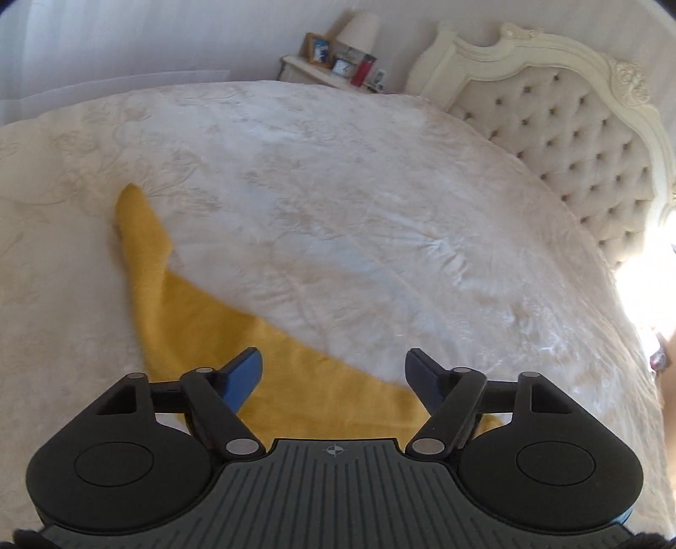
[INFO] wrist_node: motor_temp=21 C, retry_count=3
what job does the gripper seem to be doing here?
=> It seems to be handling a yellow piece of cloth on the bed.
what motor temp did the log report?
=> The log reported a motor temp of 21 C.
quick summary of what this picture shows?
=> A black gripper is over a bed with a pale patterned cover and a mustard-yellow piece of fabric on it, with a nightstand in the background.
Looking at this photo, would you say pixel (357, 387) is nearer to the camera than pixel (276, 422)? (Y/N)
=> N.
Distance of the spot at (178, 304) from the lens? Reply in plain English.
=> The distance from the camera to the spot at (178, 304) is 236 mm.
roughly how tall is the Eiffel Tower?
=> about 330 m
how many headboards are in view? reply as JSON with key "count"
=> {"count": 1}
